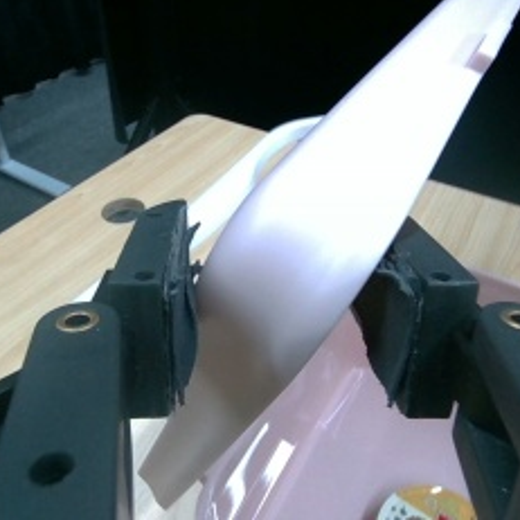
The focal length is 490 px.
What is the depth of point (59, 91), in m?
2.396
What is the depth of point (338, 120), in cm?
9.3
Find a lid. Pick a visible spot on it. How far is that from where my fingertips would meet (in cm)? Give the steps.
Where the fingertips would meet: pixel (278, 258), depth ≈ 11.2 cm
Lid: pixel (343, 172), depth ≈ 8.8 cm
Ahead = object depth - fingertip depth = 8.8 - 11.2 = -2.4 cm
Right of the fingertips ≈ 1.0 cm
Down from the fingertips ≈ -1.6 cm
Distance = √(ahead² + right² + down²) = √((-2.4)² + 1.0² + (-1.6)²) = 3.1 cm
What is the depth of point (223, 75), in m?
1.420
